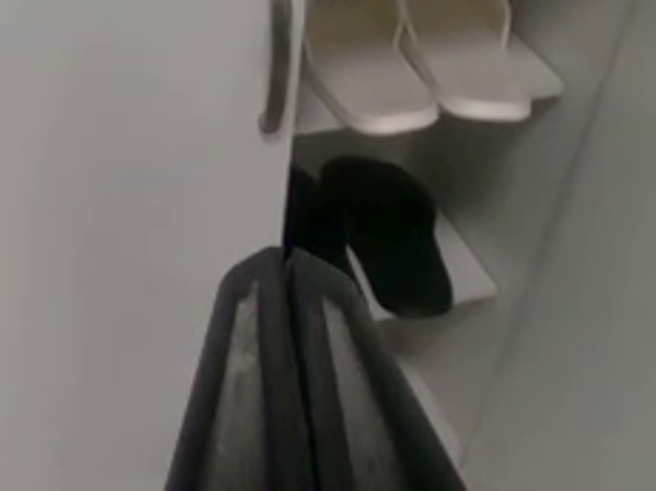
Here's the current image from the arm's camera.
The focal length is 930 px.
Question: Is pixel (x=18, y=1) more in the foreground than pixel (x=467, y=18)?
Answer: yes

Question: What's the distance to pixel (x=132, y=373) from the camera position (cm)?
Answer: about 63.3 centimetres

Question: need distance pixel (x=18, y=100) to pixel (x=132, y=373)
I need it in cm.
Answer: about 23.5 centimetres

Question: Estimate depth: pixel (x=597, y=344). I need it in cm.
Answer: about 75.0 centimetres

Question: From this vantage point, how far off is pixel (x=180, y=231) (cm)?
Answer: about 56.4 centimetres

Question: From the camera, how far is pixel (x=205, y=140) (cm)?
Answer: about 52.7 centimetres

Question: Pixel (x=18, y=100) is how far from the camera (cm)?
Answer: about 46.3 centimetres

